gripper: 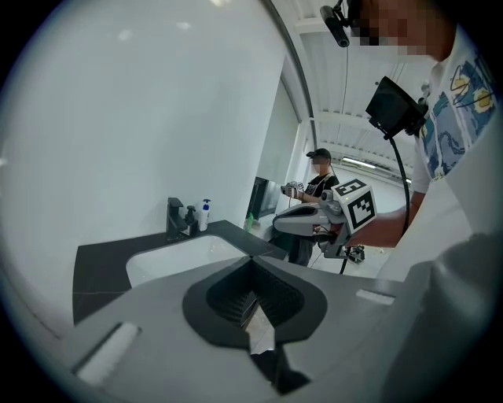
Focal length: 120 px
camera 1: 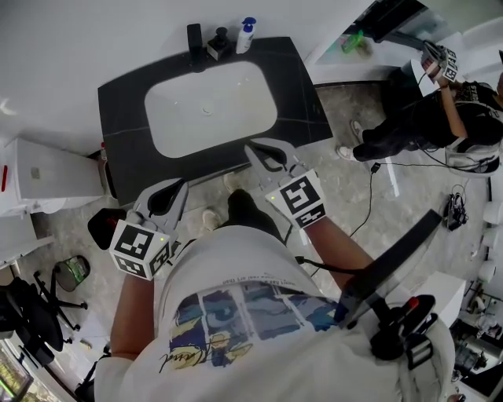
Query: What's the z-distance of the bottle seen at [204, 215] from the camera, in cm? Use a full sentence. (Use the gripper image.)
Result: Measured from the camera, the bottle seen at [204, 215] is 57.4 cm away.
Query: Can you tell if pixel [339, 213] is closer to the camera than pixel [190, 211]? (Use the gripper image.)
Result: yes
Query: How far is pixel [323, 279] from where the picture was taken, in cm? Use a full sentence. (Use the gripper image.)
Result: The camera sees pixel [323, 279] at a depth of 6.2 cm.
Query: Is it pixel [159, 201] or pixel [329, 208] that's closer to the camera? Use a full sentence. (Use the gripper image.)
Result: Between pixel [159, 201] and pixel [329, 208], the lens is nearest to pixel [329, 208].
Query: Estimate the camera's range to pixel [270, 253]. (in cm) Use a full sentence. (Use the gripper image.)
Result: Pixel [270, 253] sits 56.5 cm from the camera.
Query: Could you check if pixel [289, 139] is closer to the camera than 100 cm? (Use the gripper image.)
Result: no
